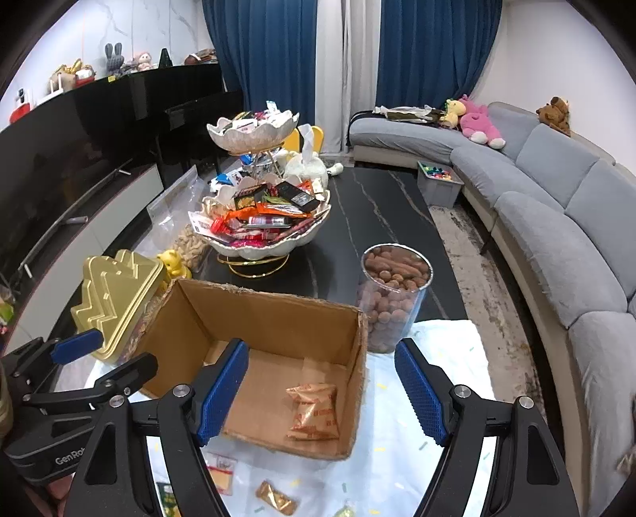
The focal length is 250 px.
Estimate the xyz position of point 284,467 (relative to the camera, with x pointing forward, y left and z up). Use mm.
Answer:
(244, 49, -253)

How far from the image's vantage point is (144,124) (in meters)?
1.078

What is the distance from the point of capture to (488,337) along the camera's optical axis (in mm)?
802

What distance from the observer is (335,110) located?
1.986 meters

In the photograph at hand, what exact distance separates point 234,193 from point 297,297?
0.406 m

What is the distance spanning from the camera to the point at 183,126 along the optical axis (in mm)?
1377

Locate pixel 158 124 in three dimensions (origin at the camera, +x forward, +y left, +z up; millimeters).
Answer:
(1093, 1048, 960)

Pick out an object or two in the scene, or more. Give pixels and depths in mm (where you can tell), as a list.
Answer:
- grey sofa (557, 223)
- clear packet (221, 469)
- orange snack packet (314, 412): 267 mm
- gold tin (115, 298): 273 mm
- gold packet (276, 497)
- open cardboard box (278, 314): 274 mm

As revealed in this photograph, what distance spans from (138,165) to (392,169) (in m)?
1.897

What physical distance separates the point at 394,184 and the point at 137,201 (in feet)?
4.740

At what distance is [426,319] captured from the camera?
1.363ft

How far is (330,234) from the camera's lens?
23.24 inches

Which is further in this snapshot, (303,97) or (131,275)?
(303,97)

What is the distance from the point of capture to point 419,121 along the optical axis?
61.74 inches

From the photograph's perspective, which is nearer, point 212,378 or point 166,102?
point 212,378

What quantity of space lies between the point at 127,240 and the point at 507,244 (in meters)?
2.055

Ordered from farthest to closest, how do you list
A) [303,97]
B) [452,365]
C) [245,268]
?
[303,97] → [245,268] → [452,365]

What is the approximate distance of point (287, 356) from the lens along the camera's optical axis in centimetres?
35.6
